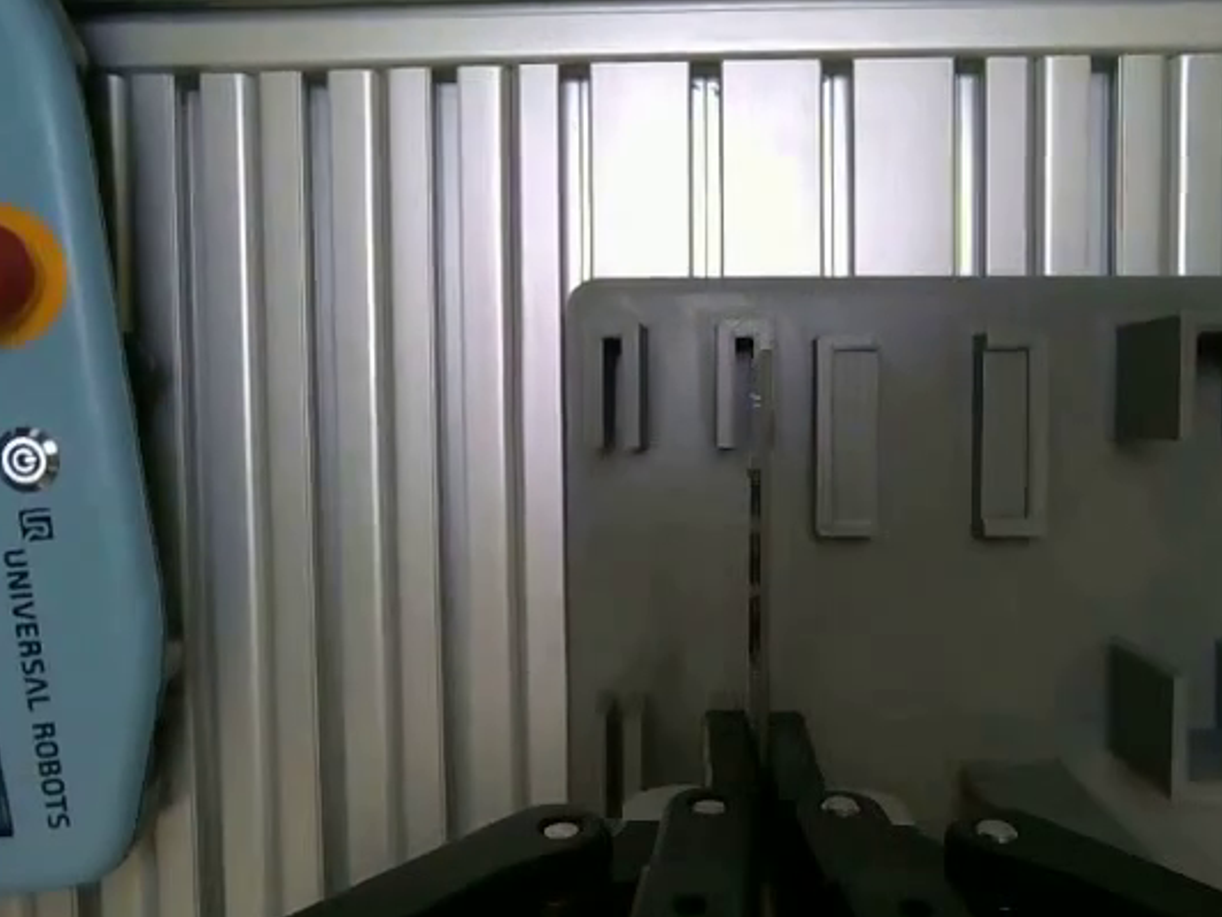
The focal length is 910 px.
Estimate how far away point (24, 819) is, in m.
0.251
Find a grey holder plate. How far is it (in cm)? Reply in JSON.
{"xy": [942, 637], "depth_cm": 26.7}
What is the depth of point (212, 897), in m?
0.284
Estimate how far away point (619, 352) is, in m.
0.255
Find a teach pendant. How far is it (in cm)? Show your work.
Pixel: (21, 474)
Edge pixels: (71, 31), (71, 888)
Apparent size = 888 − 31 = 857 px
Physical size ≈ 24.0 cm
Depth = focal length × physical size ÷ apparent size = 910 × 24.0 ÷ 857 = 25.5 cm
